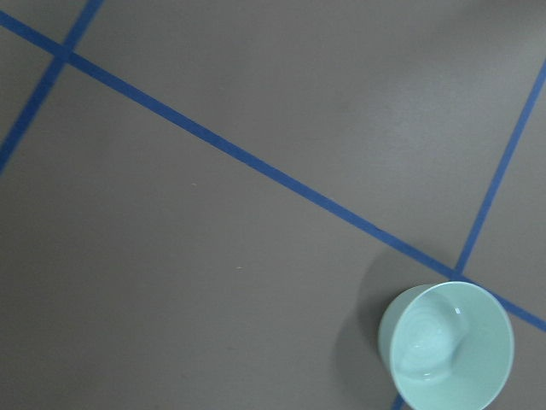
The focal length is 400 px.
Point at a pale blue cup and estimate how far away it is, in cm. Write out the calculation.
Position in the image: (446, 335)
Endpoints: (379, 345), (514, 345)
Size in pixels = 514 - 379 = 135 px
Physical size ≈ 12.1 cm
Depth = focal length × physical size / size in pixels = 400 × 12.1 / 135 = 35.9 cm
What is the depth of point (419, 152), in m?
0.384
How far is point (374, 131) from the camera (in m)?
0.374
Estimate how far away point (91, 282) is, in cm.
32.4
